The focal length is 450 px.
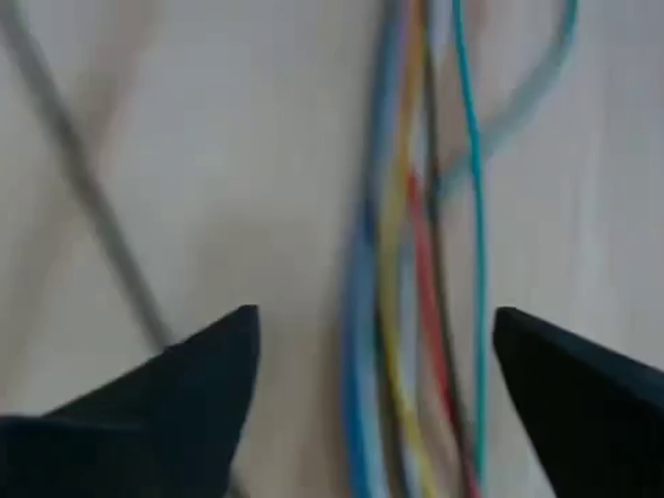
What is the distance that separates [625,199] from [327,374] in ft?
0.335

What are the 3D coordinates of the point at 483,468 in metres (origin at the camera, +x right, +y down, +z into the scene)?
(0.040, 0.057, 0.116)

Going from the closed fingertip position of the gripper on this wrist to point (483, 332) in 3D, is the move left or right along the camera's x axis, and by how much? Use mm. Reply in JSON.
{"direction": "right", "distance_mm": 30}

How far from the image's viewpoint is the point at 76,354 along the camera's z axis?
0.390 feet

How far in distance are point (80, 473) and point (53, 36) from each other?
14.3cm

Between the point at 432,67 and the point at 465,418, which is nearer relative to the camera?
the point at 465,418

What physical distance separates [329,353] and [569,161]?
0.092 meters

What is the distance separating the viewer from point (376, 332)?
123 millimetres

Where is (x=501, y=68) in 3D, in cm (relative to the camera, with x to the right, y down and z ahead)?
(5.4, -5.8, 14.2)

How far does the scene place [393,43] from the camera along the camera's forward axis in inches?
5.58

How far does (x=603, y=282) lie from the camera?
12.5 cm

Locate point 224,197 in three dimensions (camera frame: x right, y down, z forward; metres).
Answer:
(-0.031, -0.015, 0.129)

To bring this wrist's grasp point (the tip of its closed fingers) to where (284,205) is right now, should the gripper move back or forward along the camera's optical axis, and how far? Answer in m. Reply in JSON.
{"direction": "forward", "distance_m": 0.020}

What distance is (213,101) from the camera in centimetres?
13.6

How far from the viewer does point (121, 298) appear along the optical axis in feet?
0.401

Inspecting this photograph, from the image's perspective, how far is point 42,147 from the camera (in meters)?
0.131

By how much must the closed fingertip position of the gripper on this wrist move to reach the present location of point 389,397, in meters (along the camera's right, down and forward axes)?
(0.003, 0.021, 0.011)

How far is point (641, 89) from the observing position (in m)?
0.142

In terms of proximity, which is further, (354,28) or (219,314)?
(354,28)

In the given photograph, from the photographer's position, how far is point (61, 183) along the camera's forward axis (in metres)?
0.129

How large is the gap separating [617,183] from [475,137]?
0.045 m

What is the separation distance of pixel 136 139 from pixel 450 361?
0.363 ft

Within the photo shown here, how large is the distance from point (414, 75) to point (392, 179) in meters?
0.035

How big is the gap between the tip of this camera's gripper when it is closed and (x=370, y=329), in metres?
0.014
